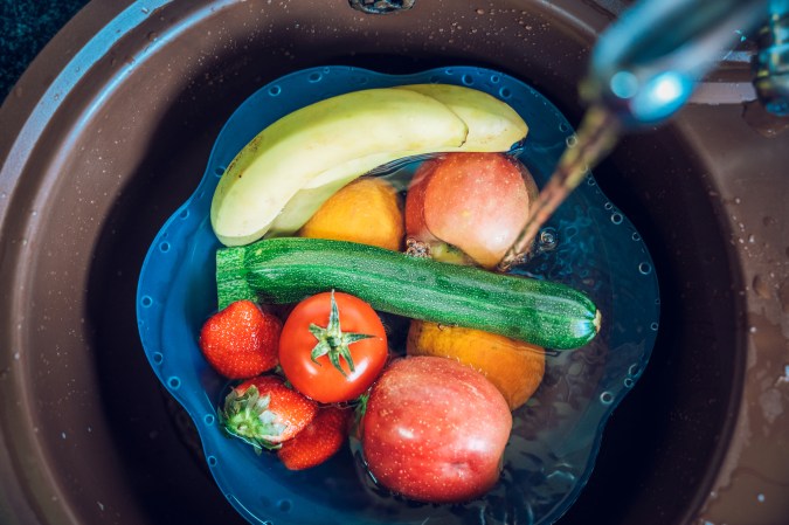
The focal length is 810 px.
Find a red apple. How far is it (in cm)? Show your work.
Pixel: (435, 430)
Edges: (376, 382), (496, 481)
Apparent size = sqrt((496 - 376)^2 + (481 - 382)^2) = 156 px
Physical size ≈ 7.6 cm
Depth = focal length * physical size / apparent size = 810 * 7.6 / 156 = 39.5 cm
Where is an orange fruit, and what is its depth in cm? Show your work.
Pixel: (483, 357)
Edges: (409, 329), (541, 379)
Apparent size = sqrt((541 - 409)^2 + (379 - 329)^2) = 141 px
Physical size ≈ 7.7 cm
Depth = focal length * physical size / apparent size = 810 * 7.7 / 141 = 44.2 cm
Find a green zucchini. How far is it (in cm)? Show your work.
Pixel: (409, 287)
Edges: (216, 258), (599, 318)
Apparent size = sqrt((599 - 216)^2 + (318 - 258)^2) = 388 px
Physical size ≈ 20.4 cm
Depth = focal length * physical size / apparent size = 810 * 20.4 / 388 = 42.6 cm
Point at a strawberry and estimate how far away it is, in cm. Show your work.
Pixel: (267, 412)
Edges: (221, 412), (317, 412)
Apparent size = 317 - 221 = 96 px
Physical size ≈ 4.9 cm
Depth = focal length * physical size / apparent size = 810 * 4.9 / 96 = 41.3 cm
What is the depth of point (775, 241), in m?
0.394
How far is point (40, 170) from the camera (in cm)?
39.6
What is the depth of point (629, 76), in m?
0.311
